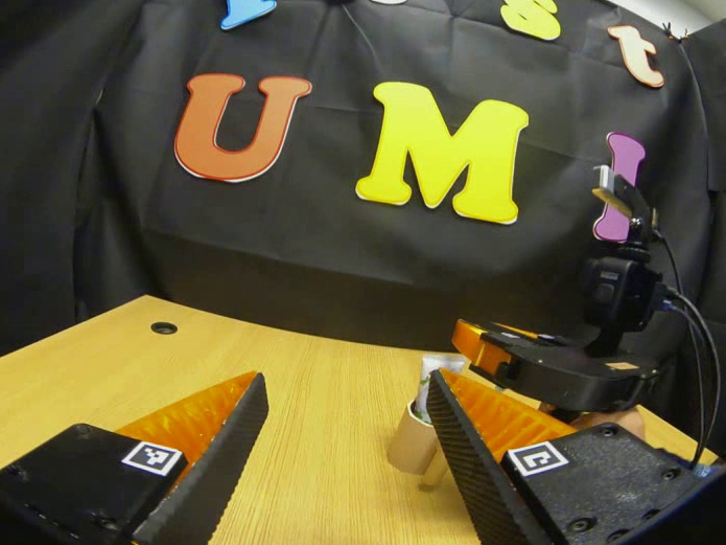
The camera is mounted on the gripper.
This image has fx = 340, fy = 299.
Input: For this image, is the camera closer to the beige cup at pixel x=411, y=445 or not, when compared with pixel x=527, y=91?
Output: yes
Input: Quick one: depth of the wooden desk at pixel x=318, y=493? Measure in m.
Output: Roughly 0.266 meters.
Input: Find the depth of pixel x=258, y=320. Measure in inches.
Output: Roughly 26.5 inches.
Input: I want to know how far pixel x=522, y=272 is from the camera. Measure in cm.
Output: About 65.0 centimeters from the camera.
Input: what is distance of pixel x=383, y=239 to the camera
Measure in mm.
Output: Looks like 640 millimeters.
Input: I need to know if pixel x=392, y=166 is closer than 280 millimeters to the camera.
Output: no
